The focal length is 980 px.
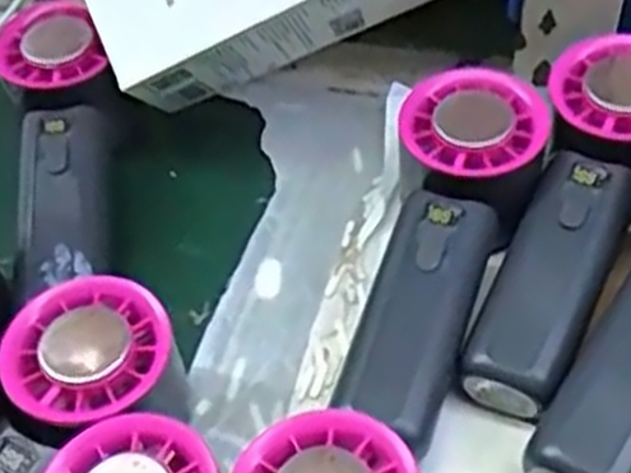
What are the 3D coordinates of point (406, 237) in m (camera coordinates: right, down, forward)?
(0.034, 0.001, 0.367)

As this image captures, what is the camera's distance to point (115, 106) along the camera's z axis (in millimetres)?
433

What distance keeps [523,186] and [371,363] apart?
0.325 ft

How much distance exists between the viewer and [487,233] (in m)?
0.373

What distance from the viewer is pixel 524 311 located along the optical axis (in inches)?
13.70

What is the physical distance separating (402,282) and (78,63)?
0.176 metres

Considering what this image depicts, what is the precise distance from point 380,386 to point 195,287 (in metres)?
0.104

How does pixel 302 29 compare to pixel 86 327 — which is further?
pixel 302 29

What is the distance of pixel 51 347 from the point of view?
32.5 centimetres

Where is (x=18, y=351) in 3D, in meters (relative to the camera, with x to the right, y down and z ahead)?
(-0.100, 0.038, 0.327)

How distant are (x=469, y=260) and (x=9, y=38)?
22.9cm

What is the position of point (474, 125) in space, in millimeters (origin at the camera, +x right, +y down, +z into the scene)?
(62, -43, 384)

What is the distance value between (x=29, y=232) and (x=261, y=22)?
127 mm

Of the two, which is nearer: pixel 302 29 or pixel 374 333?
pixel 374 333

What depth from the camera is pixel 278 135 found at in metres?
0.462

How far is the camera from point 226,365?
0.375 meters

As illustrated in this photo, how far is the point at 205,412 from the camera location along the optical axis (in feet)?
1.194

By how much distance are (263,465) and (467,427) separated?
0.308ft

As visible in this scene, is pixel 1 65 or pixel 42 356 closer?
pixel 42 356

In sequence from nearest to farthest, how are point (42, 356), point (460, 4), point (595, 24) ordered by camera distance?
point (42, 356) → point (595, 24) → point (460, 4)

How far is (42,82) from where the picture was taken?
1.404ft

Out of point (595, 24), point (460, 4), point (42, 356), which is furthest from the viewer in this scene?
point (460, 4)

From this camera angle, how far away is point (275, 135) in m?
0.461
